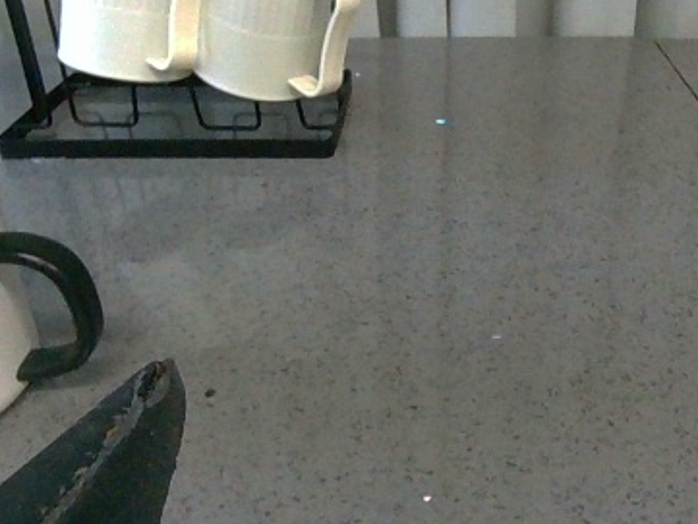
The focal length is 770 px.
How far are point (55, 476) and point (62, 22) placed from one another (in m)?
0.453

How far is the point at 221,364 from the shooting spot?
0.342m

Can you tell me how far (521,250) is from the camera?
0.401 m

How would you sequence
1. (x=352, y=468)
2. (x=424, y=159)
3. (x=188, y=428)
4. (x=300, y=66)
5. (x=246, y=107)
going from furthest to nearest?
(x=246, y=107) > (x=424, y=159) > (x=300, y=66) > (x=188, y=428) > (x=352, y=468)

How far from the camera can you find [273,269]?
40.1 cm

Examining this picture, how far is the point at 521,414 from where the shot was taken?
1.001 ft

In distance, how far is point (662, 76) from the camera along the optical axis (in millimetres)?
597

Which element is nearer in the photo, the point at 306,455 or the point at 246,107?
the point at 306,455

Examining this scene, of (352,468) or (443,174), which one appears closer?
(352,468)

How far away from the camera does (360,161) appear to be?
498mm

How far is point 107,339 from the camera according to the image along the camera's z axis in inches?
14.25

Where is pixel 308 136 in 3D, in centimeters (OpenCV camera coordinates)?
(-2.7, -8.6, 52.3)

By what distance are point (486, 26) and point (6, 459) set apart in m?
0.554

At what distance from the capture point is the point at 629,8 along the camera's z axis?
2.223 feet

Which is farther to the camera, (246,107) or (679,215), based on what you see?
(246,107)

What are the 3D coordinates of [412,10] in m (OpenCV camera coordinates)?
(0.060, -0.236, 0.703)

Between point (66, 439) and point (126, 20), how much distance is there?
41.1cm

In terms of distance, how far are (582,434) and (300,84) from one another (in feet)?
0.867

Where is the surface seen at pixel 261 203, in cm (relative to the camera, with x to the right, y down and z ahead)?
(-5.1, -3.5, 45.9)

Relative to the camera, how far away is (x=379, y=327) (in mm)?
357

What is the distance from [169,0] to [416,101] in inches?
8.14

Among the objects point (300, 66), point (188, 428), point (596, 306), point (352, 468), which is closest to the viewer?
point (352, 468)

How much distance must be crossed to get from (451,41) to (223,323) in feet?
1.403
